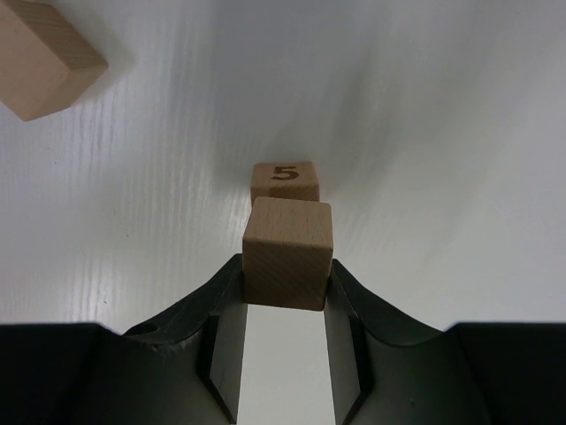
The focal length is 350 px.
* **3D dist the point at column 261, row 304 to the point at column 311, row 257 (centimetres):** 2.9
* **the point at column 337, row 389 depth (from camera) (centimetres):** 10.1
* **3D dist the point at column 437, row 213 to the point at column 259, row 82 (centimetres):** 11.5
* **distance camera to the point at column 311, row 257 (centimetres):** 11.8
* **depth of the point at column 261, row 304 (centimetres):** 13.1
* **the point at column 421, row 387 camera distance (centimetres):** 4.7
* **the point at column 259, row 82 depth from viewpoint (centimetres):** 15.4
